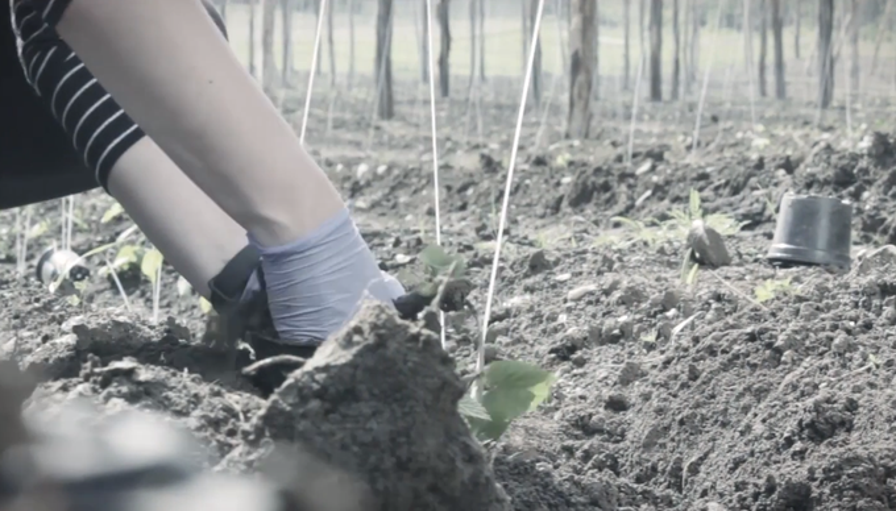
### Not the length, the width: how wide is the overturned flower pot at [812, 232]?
0.11 m

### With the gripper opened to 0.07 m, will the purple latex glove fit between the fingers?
No

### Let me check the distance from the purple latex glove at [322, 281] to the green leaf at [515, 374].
0.16 m

